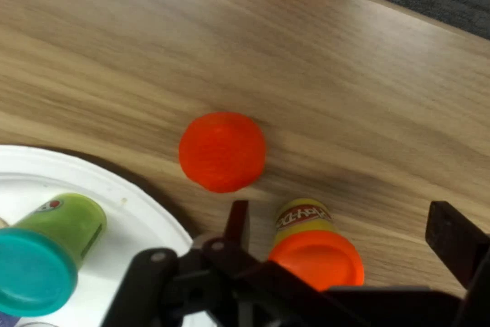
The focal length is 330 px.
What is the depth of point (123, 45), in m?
0.179
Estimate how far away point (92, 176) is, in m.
0.185
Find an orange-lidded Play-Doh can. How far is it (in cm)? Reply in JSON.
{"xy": [318, 260], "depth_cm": 16.6}
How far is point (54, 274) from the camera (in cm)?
16.8
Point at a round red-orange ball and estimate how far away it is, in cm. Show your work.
Location: (222, 152)
Edges: (178, 152), (266, 152)
Apparent span = 266 − 178 = 88 px
Physical span ≈ 4.4 cm
Depth = focal length × physical span ÷ apparent span = 330 × 4.4 ÷ 88 = 16.5 cm
